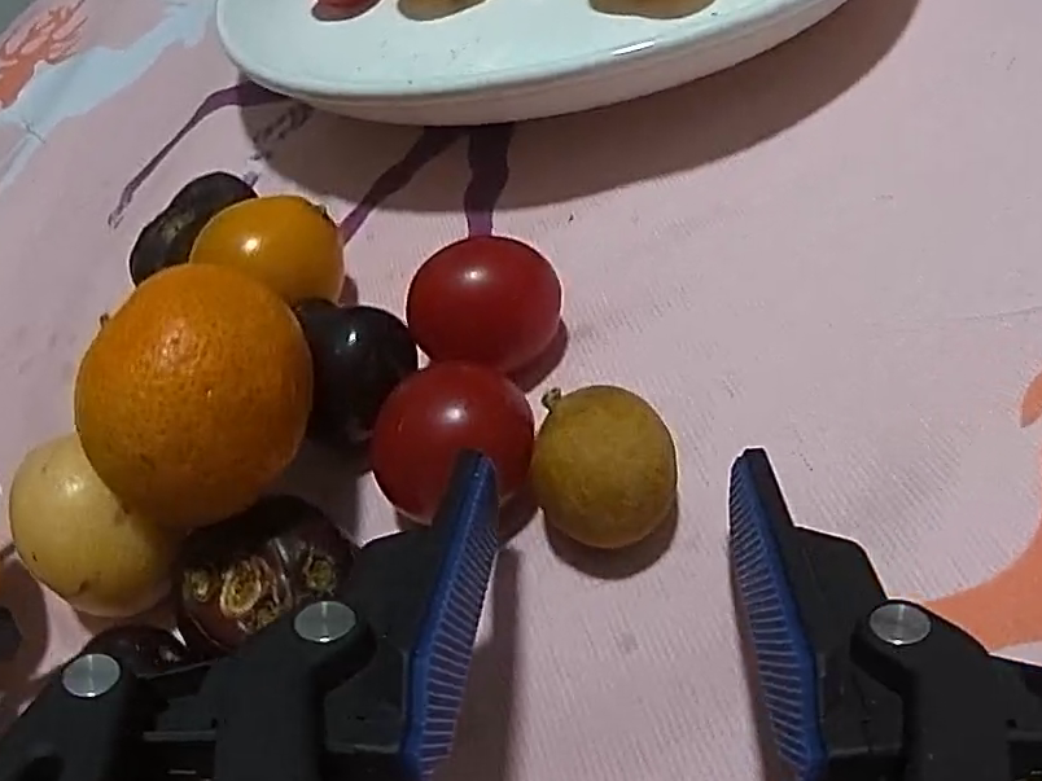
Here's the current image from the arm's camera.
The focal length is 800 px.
Measured from the camera, the closer of the white oval plate and the small brown round fruit at (607,450) is the small brown round fruit.
Side to side, the width of the small brown round fruit at (607,450) is about 2.4 centimetres.
